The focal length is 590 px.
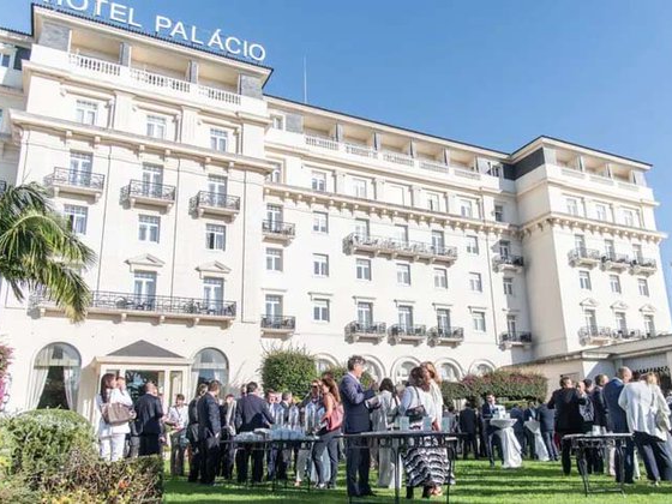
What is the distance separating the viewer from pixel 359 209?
3264cm

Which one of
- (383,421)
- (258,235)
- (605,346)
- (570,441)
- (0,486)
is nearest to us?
(0,486)

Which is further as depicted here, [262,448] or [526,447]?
[526,447]

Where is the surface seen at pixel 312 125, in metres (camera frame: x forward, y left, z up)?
(33.55, 1.33, 7.21)

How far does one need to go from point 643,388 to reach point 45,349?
20.7 m

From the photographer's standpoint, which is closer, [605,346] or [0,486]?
[0,486]

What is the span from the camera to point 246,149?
93.6 ft

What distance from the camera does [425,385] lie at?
8.52 meters

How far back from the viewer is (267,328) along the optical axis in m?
27.7

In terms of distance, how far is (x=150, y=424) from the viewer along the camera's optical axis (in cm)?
1137

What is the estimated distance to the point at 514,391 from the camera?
29502 millimetres

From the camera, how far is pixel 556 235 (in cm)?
3577

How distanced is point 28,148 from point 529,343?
2844 cm

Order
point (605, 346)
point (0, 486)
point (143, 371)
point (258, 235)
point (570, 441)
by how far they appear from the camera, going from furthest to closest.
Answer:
point (605, 346), point (258, 235), point (143, 371), point (570, 441), point (0, 486)

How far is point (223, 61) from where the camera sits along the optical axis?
28.9 meters

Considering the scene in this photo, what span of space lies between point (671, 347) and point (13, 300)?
94.1ft

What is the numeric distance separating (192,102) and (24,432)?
76.8ft

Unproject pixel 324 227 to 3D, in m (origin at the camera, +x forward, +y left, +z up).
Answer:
(31.59, 0.61, 1.32)

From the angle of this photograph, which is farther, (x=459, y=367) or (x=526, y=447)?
(x=459, y=367)

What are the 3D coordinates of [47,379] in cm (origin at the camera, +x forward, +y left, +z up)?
(2254, 1097, -486)

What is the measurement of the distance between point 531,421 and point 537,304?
21.9 metres

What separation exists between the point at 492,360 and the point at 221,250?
17000 millimetres

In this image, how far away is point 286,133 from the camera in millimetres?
31582
